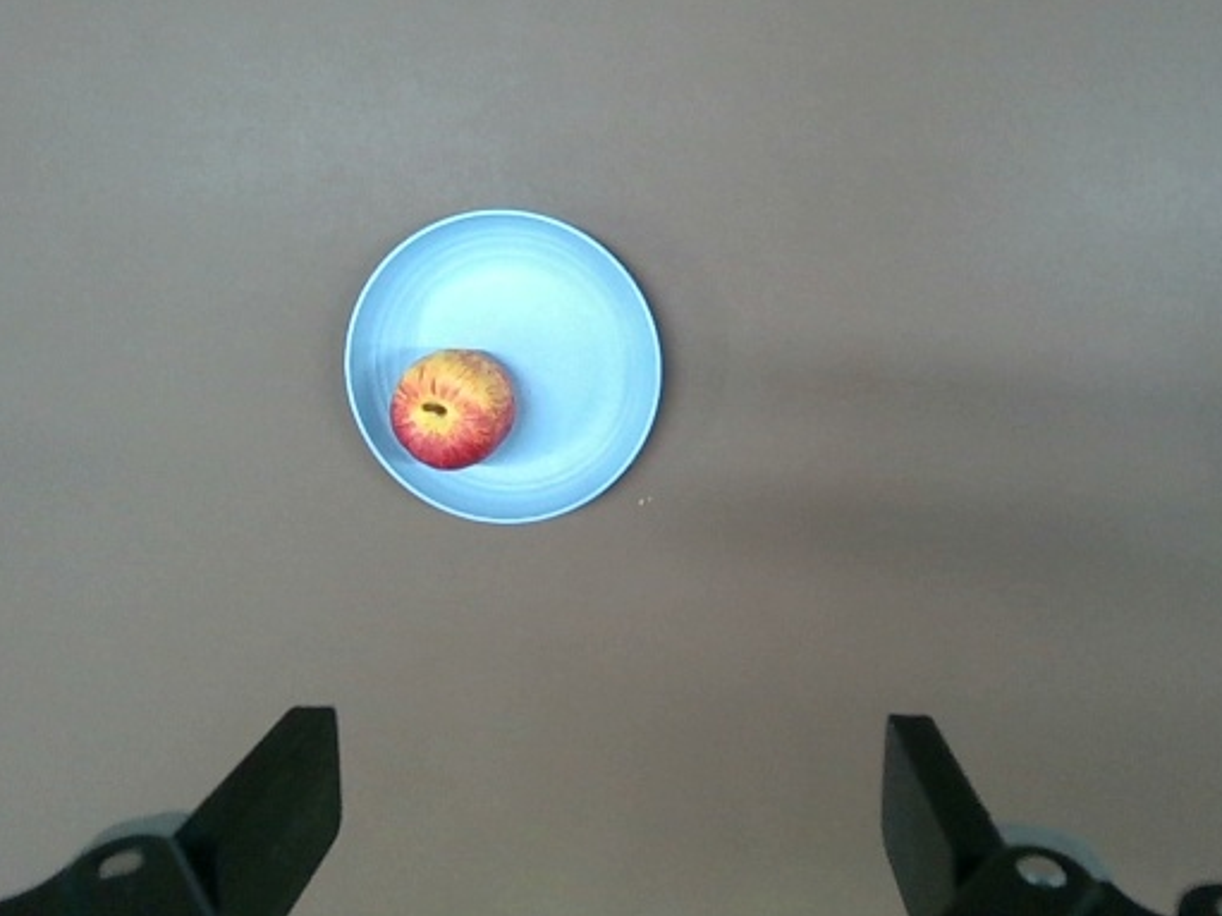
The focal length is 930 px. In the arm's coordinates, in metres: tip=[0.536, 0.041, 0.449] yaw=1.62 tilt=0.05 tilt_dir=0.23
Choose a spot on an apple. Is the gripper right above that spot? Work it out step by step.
Apple: pixel (450, 410)
Where the gripper would land: (650, 419)
Offset right in the image ≈ -0.117 m
Offset up in the image ≈ 0.015 m
Image right, in the arm's axes = (cos(yaw), sin(yaw)) = (cos(1.62), sin(1.62)) = (-0.049, 0.999)
Image up, in the arm's axes = (-sin(yaw), cos(yaw)) = (-0.999, -0.049)
Move = offset right × image right + offset up × image up = -0.117 × (-0.049, 0.999) + 0.015 × (-0.999, -0.049) = (-0.009, -0.118) m
Goal = tip + move = (0.536, 0.041) + (-0.009, -0.118) = (0.527, -0.077) m
Length of the move = √((-0.009)² + (-0.118)²) = 0.118 m
Lined up (within 0.02 m)? 0.118 ≥ 0.02, so no
